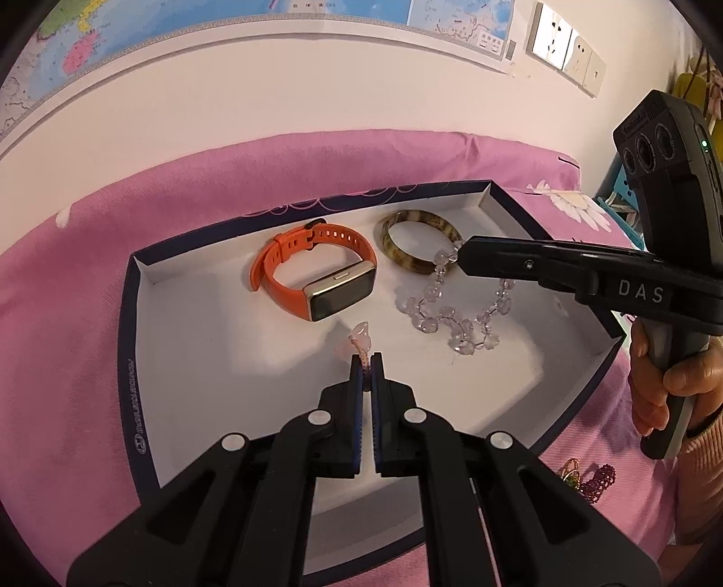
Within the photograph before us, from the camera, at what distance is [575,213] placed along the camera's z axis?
0.30m

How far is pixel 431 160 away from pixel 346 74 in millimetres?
129

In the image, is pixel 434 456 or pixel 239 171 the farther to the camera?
pixel 239 171

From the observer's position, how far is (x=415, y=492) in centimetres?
10.1

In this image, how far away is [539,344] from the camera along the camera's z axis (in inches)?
6.37

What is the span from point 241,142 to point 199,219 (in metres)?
0.07

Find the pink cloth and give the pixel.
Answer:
(68, 317)

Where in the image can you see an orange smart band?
(312, 276)

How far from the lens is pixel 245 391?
4.76 inches

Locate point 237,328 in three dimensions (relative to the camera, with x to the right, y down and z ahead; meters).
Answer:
(-0.069, 0.020, 0.140)

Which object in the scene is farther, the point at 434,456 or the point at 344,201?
the point at 344,201

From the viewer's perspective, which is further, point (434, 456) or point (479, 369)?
point (479, 369)

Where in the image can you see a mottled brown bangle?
[420, 245]

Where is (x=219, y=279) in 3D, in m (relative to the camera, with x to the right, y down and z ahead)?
(-0.090, -0.008, 0.156)

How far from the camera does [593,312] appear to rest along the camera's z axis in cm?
16.4

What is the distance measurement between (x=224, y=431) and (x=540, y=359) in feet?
0.62

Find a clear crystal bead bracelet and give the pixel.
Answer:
[451,317]

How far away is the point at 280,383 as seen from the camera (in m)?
0.13

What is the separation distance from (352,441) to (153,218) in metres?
0.23

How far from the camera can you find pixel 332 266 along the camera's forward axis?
0.575 ft

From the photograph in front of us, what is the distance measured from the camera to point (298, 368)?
0.13 m
